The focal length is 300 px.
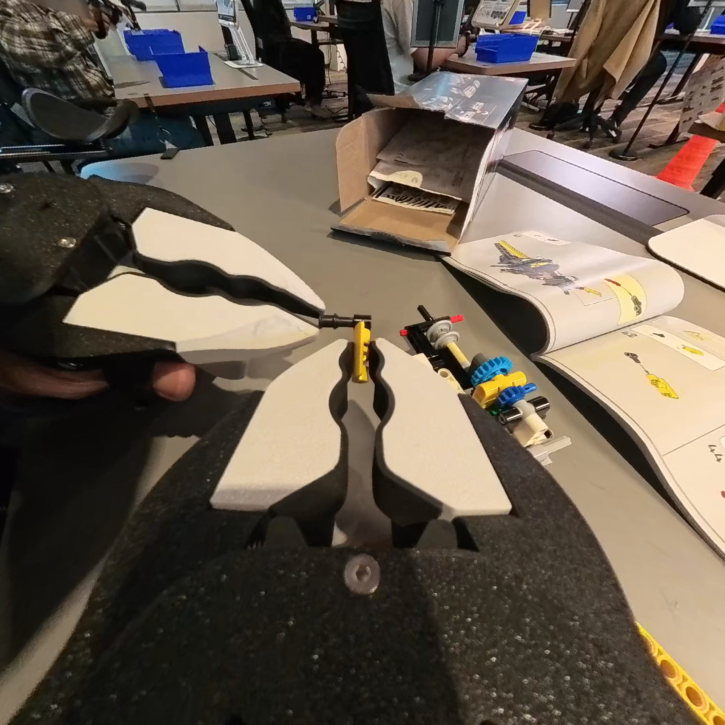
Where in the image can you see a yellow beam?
(682, 686)

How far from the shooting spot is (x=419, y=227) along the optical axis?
35.2 centimetres

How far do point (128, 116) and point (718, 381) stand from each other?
0.638m

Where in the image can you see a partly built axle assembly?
[471, 369]

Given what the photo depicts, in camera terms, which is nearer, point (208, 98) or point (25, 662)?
point (25, 662)

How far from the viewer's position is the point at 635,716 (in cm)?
3.8

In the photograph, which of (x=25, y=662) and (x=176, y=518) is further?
(x=25, y=662)

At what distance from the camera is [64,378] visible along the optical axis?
0.469ft

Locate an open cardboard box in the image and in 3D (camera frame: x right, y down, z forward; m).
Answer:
(423, 176), at (0.075, -0.228, 0.374)

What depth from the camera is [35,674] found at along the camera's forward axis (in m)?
0.125

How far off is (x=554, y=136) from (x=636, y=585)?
4.419 meters

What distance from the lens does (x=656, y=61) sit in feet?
8.934

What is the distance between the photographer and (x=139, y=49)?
1.592 m

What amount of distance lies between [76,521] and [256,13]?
15.464 feet

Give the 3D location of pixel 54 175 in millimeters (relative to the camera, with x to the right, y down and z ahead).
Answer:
(-136, -83, 135)

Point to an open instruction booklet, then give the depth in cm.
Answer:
(588, 294), 21.9 cm

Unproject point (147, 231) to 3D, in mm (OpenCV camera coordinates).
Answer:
(-95, -58, 134)

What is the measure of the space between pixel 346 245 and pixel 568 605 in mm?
333

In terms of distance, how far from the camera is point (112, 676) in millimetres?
39

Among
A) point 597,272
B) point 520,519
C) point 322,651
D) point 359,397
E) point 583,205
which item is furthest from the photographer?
point 583,205

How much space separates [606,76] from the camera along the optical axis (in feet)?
8.540
